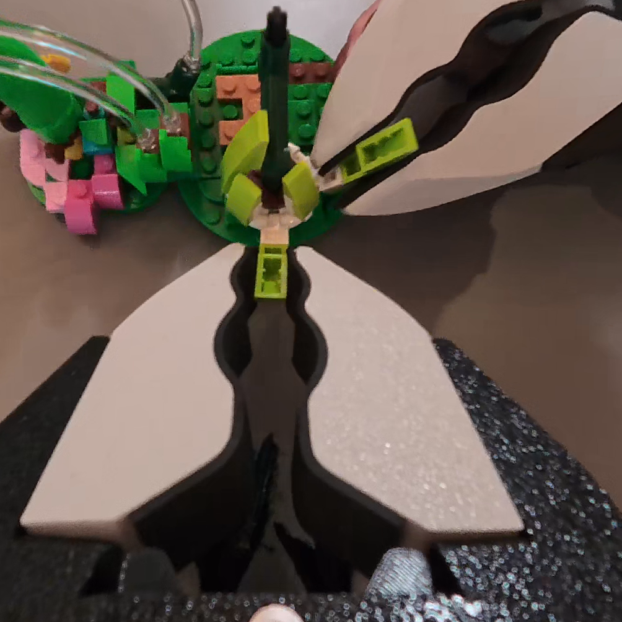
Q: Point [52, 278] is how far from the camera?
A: About 15.0 cm.
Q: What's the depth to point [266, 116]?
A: About 12.8 cm.
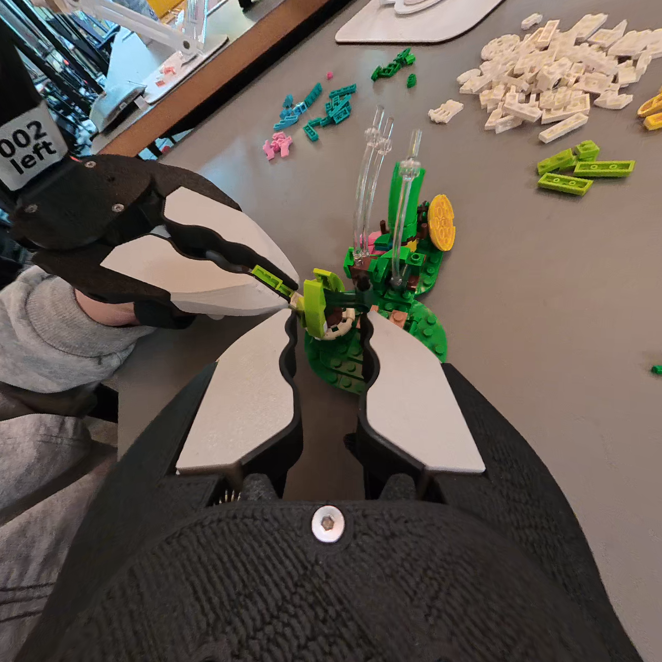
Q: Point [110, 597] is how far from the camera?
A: About 4.2 cm.
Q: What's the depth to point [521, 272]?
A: About 15.1 cm.
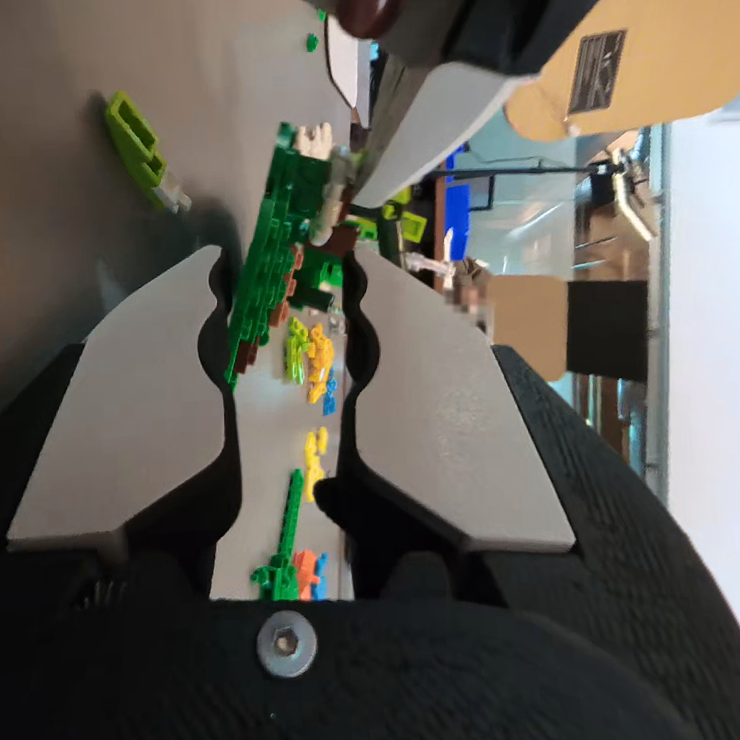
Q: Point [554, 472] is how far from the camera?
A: About 7.9 cm.
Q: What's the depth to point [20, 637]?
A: About 5.4 cm.
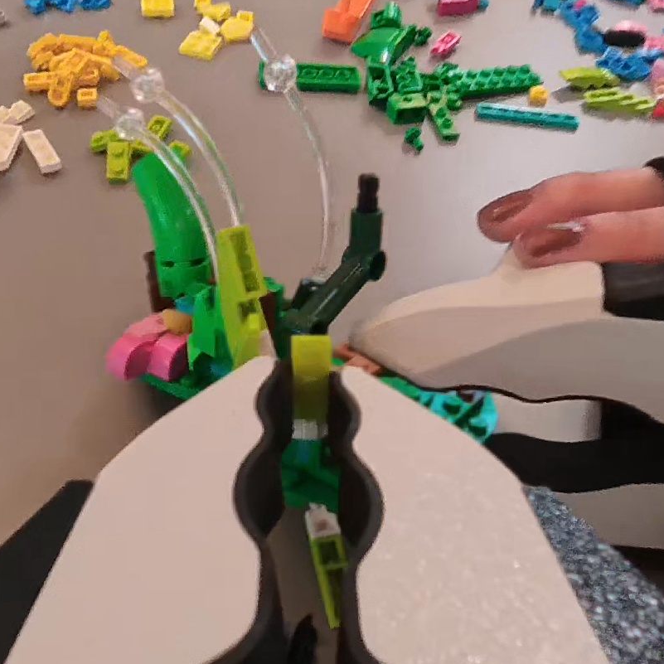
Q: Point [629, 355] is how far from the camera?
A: About 13.3 cm.
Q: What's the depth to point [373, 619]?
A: About 7.1 cm.
